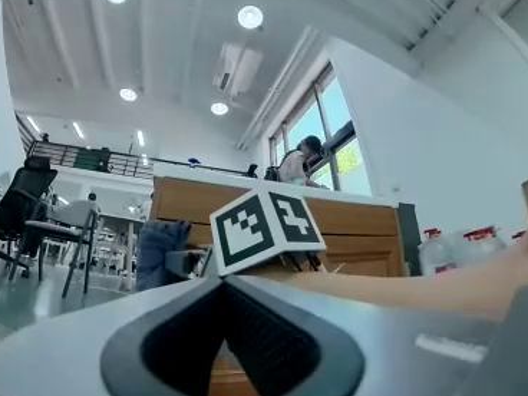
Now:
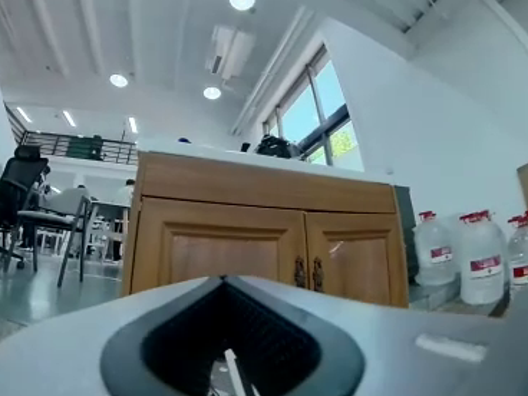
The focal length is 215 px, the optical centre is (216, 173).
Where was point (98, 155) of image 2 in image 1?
[105, 167]
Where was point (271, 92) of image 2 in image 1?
[278, 108]
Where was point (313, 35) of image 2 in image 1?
[319, 53]
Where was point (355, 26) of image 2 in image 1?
[360, 45]
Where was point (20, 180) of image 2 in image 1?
[29, 190]
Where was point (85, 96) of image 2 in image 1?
[94, 109]
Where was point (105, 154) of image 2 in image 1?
[112, 166]
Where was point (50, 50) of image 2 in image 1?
[62, 63]
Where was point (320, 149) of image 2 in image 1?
[326, 166]
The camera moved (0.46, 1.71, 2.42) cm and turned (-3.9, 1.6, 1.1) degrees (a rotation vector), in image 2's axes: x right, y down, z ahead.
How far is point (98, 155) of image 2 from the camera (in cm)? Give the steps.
Match in image 1: (105, 167)
Lens distortion: too large to triangulate
Depth: about 650.4 cm
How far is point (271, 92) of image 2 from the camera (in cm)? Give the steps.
Match in image 1: (278, 108)
Lens distortion: small
Without the rotation = (278, 108) rotated by (3.9, -1.6, -1.1) degrees = (272, 91)
Parallax in x = 272 - 271 = 1 px, too small to triangulate
Depth: about 568.3 cm
